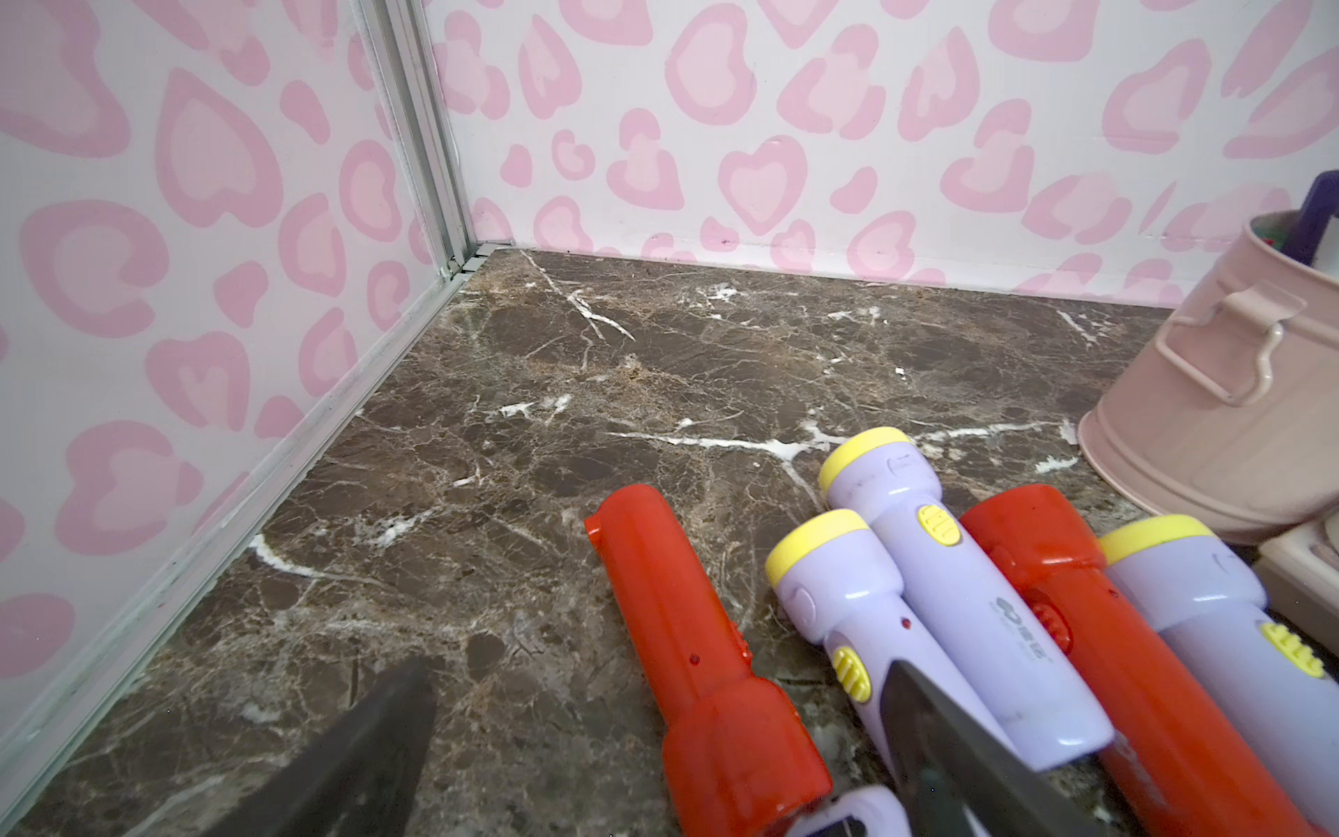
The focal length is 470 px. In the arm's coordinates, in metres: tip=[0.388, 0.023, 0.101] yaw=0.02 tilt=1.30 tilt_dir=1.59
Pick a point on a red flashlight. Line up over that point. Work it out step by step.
Red flashlight: at (746, 771)
Going straight down, the gripper lands at: (651, 794)
Error right in the picture ≈ 0.026 m
Error up in the picture ≈ -0.003 m
Picture right, in the arm's axes = (cos(yaw), sin(yaw)) = (cos(0.02), sin(0.02)) = (1.000, 0.020)
Picture up, in the arm's axes = (-sin(yaw), cos(yaw)) = (-0.020, 1.000)
Move = error right * picture right + error up * picture up = 0.026 * (1.000, 0.020) + (-0.003) * (-0.020, 1.000) = (0.026, -0.002) m
New position = tip + move = (0.388, 0.023) + (0.026, -0.002) = (0.414, 0.021) m
Distance to move = sqrt(0.026^2 + (-0.002)^2) = 0.026 m
Already lined up (within 0.02 m)? 0.026 >= 0.02, so no
